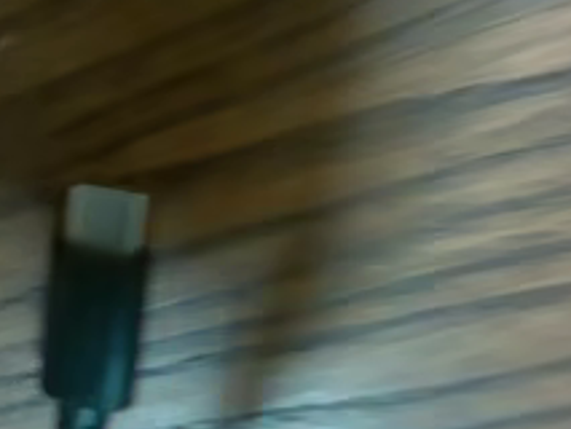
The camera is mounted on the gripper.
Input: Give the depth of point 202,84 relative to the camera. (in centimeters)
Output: It's 9.9 cm away.
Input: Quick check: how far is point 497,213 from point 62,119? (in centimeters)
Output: I'd say 5.2 cm.
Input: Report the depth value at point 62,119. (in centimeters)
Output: Depth: 9.7 cm.
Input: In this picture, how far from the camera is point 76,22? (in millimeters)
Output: Around 94 mm.
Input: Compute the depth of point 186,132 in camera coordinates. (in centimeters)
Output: Somewhere near 10.0 cm.
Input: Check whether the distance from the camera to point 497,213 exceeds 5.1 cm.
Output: yes
